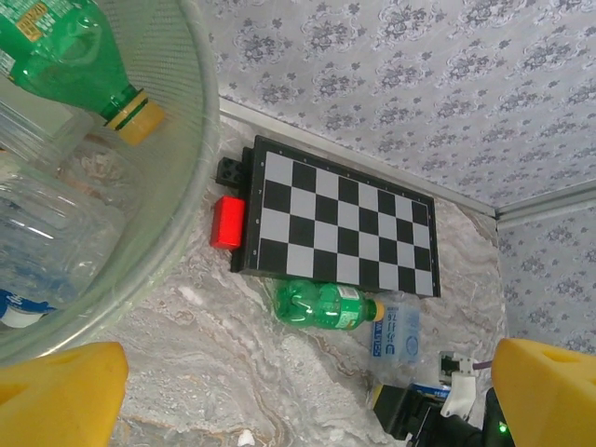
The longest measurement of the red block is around 7 centimetres.
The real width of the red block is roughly 4 centimetres.
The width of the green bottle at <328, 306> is 6 centimetres.
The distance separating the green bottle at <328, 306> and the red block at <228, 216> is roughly 17 centimetres.
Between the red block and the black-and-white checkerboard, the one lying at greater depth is the black-and-white checkerboard.
